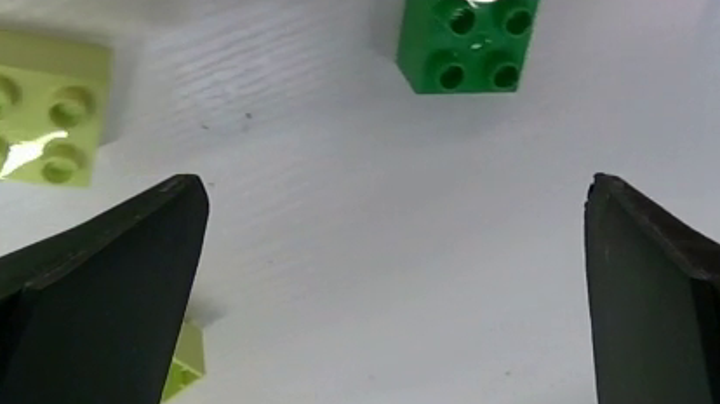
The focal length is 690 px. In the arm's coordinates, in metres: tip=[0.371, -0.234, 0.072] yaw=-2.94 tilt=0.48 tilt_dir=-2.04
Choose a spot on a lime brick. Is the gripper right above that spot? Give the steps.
Lime brick: pixel (0, 101)
Spot straight below the gripper: (316, 83)
Offset right in the picture ~ -0.075 m
Offset up in the picture ~ 0.015 m (measured parallel to the ground, though from here the point appears below the landing spot)
Picture right, in the arm's axes = (cos(yaw), sin(yaw)) = (cos(-2.94), sin(-2.94)) = (-0.980, -0.200)
Picture up, in the arm's axes = (-sin(yaw), cos(yaw)) = (0.200, -0.980)
Move = offset right * picture right + offset up * picture up = -0.075 * (-0.980, -0.200) + 0.015 * (0.200, -0.980) = (0.076, 0.000) m
New position = tip + move = (0.371, -0.234) + (0.076, 0.000) = (0.447, -0.234) m
Distance to move = sqrt(0.076**2 + 0.000**2) = 0.076 m
Lined up (within 0.02 m)? 0.076 >= 0.02, so no
